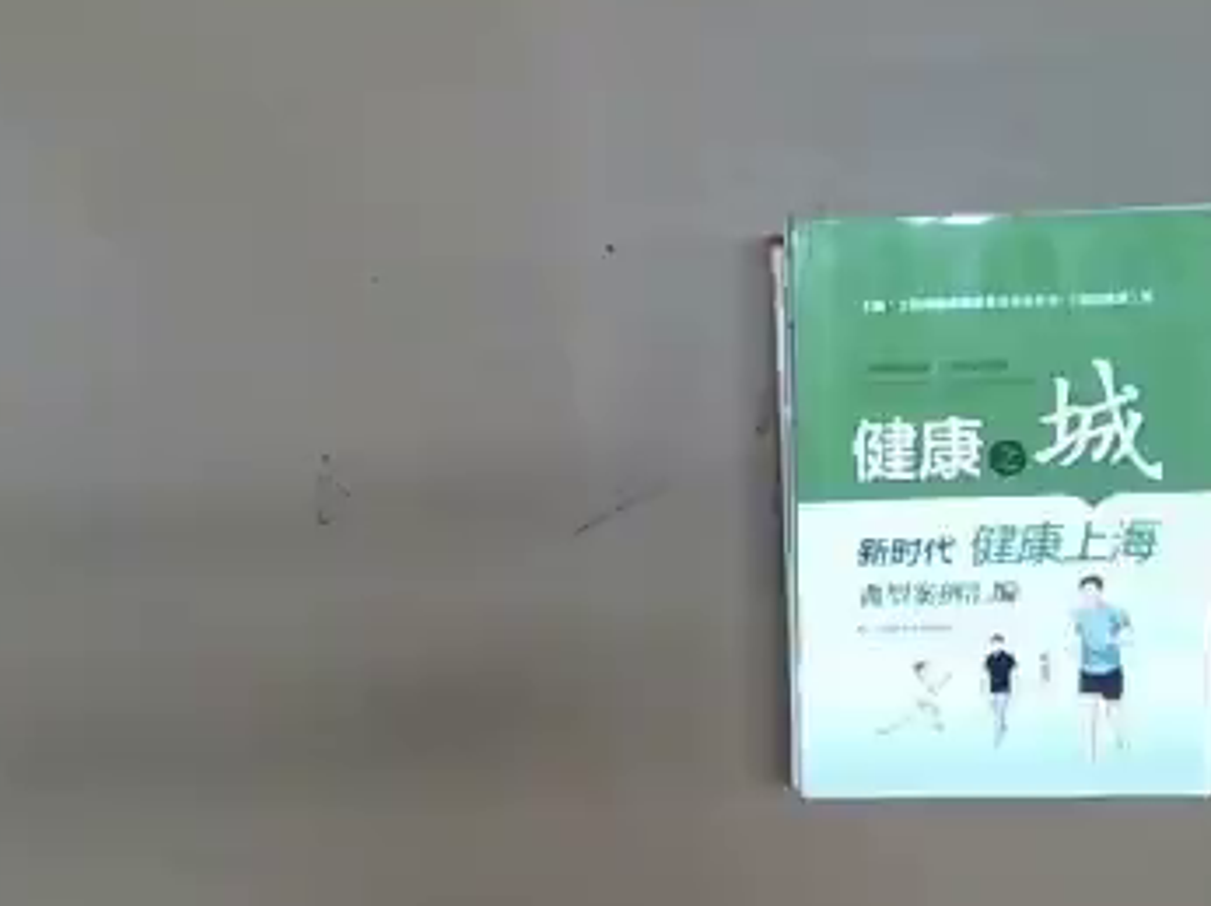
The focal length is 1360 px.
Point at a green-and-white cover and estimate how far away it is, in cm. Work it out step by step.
Position in the image: (1006, 383)
Edges: (1004, 217), (1021, 794)
Apparent size = sqrt((1021 - 1004)**2 + (794 - 217)**2) = 577 px
Physical size ~ 23.7 cm
Distance = focal length * physical size / apparent size = 1360 * 23.7 / 577 = 55.9 cm
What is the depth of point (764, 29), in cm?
56.6
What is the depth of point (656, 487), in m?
0.60
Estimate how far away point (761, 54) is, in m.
0.57
